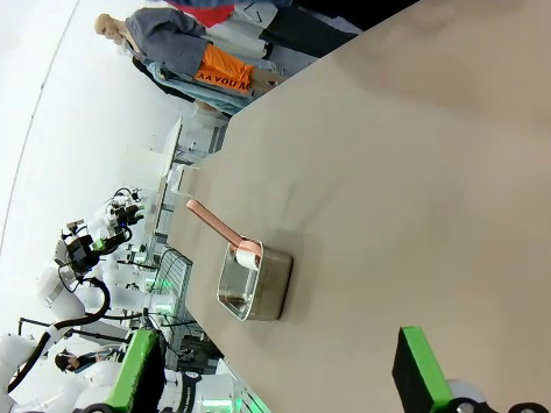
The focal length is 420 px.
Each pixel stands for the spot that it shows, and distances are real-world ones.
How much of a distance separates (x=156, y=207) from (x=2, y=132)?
2.001 metres

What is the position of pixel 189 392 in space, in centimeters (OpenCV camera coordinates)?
(-22.9, 48.6, 101.9)

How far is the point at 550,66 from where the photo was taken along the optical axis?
0.295 meters

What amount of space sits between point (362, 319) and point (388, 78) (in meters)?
0.308

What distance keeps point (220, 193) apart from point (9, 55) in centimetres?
433.6

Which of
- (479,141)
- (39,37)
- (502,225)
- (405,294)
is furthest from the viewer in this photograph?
(39,37)

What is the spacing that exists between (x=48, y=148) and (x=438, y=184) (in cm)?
471.5

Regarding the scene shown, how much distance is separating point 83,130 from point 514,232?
4.789 meters

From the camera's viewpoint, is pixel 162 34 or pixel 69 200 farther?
pixel 69 200

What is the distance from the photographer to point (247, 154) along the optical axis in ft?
3.305

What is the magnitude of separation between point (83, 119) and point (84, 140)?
24.0 cm

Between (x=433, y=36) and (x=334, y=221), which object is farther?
(x=334, y=221)

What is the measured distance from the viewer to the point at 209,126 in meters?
4.763

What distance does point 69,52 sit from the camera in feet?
13.891

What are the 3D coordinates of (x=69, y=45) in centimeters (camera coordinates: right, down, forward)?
(-237.0, -186.3, 423.1)

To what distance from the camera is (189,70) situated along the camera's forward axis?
3170mm

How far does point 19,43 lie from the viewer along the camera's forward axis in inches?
155.69

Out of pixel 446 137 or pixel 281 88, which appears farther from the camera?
pixel 281 88

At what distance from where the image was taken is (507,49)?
1.133 ft

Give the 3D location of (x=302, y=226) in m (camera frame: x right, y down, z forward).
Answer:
(0.041, 0.030, 0.648)

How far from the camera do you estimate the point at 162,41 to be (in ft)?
9.903

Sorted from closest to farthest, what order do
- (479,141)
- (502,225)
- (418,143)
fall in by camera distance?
(502,225)
(479,141)
(418,143)

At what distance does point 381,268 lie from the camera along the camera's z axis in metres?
0.447
